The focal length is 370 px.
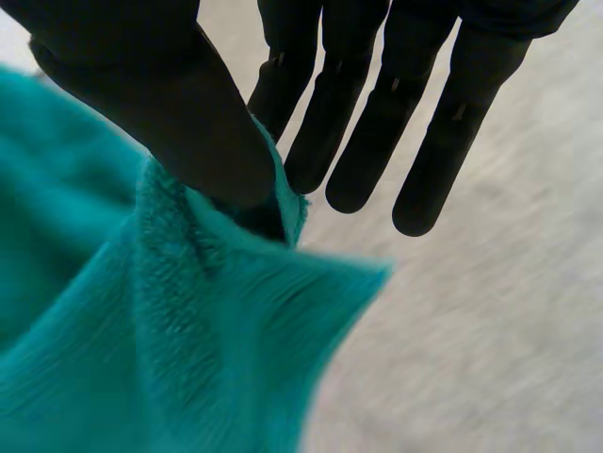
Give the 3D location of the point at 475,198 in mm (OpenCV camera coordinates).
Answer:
(275, -39, 575)

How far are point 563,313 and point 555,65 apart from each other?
0.386 m

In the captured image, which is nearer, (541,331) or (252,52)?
(541,331)

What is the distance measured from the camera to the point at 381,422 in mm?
569

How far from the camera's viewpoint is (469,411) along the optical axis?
1.769ft

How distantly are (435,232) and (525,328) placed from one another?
0.186 meters

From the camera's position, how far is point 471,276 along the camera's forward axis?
22.03 inches

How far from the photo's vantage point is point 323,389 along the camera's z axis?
1.968 ft

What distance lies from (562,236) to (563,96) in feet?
0.724

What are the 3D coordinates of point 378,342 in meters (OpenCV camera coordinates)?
(0.125, 0.186, 0.581)

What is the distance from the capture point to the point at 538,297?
536mm

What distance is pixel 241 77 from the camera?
72.7 cm

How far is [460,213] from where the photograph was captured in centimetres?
57.8

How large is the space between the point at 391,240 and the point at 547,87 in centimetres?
34.5

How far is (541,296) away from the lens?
0.535 m

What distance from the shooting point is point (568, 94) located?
0.570 m

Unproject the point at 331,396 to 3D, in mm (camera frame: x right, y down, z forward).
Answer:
(53, 278, 593)

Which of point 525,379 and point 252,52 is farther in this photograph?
point 252,52

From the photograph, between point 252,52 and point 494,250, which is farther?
point 252,52

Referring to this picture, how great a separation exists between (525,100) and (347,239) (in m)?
0.359

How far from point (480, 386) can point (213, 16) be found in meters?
0.828
